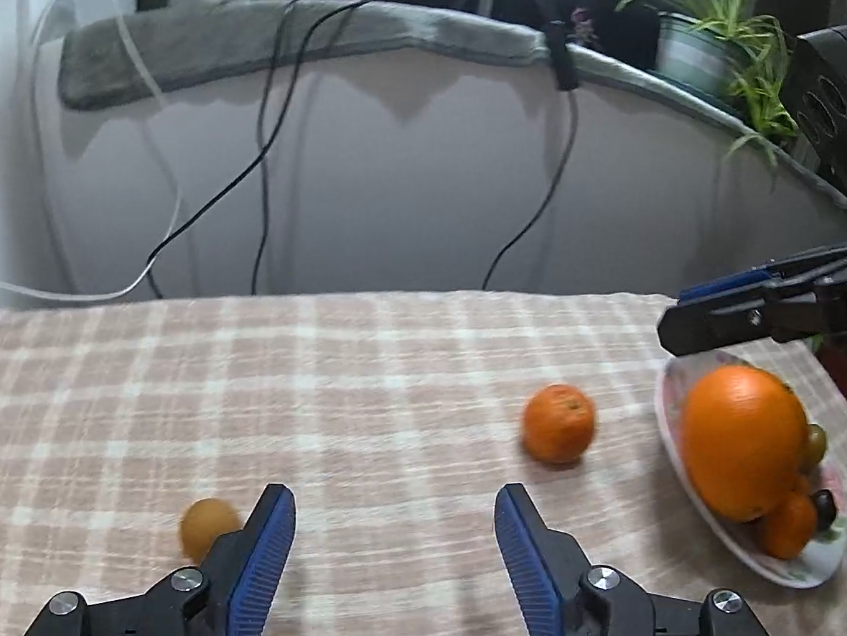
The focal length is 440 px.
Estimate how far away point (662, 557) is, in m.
0.176
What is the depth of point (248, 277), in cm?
43.6
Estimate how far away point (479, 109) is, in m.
0.346
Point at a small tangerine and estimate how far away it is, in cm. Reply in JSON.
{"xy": [559, 423], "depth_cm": 19.4}
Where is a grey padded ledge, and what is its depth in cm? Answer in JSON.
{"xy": [333, 39], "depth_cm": 27.6}
